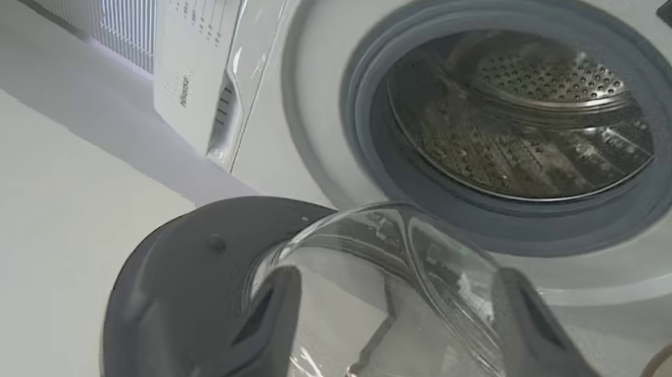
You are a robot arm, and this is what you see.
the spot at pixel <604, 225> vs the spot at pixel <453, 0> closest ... The spot at pixel <453, 0>
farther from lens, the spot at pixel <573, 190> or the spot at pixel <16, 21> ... The spot at pixel <16, 21>
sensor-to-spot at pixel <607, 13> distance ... 32.0 cm
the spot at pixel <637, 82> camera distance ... 34.3 cm
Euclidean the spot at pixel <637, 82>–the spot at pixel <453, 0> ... 15.0 cm
